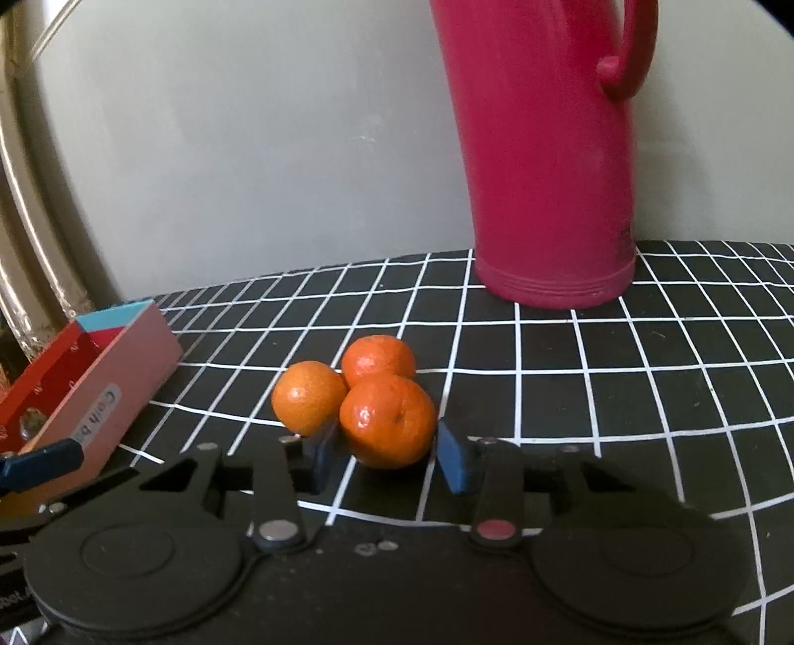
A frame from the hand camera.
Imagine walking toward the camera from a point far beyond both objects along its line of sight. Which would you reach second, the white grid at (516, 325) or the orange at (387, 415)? the orange
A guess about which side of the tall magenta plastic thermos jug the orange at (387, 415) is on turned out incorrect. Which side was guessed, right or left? right
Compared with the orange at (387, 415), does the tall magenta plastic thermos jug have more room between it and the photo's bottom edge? yes
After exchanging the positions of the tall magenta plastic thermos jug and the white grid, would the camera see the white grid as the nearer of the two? yes
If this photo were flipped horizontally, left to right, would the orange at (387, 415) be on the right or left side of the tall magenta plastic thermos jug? right
